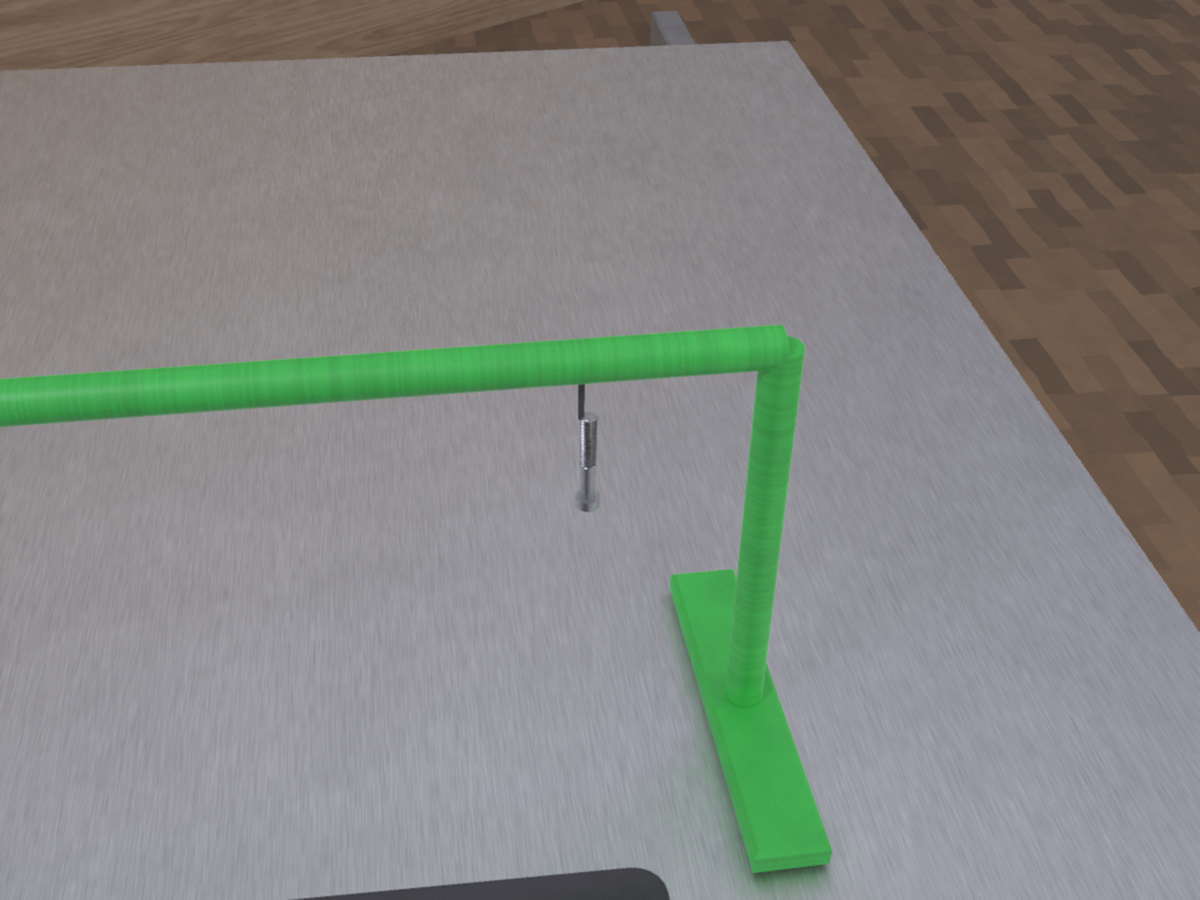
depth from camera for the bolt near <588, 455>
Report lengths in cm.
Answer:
49.9
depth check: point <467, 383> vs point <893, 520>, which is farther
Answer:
point <893, 520>
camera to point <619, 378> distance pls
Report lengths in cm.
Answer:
47.6
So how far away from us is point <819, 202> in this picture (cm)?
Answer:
98.0
